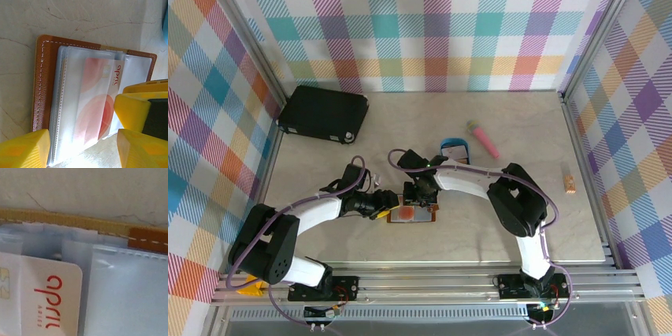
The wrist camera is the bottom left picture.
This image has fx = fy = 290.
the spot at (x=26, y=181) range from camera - 4 in.
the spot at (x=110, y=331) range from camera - 4 in.
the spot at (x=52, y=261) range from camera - 3 in.
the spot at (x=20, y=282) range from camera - 4 in.
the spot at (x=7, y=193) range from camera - 4 in.
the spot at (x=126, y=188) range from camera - 3 in.
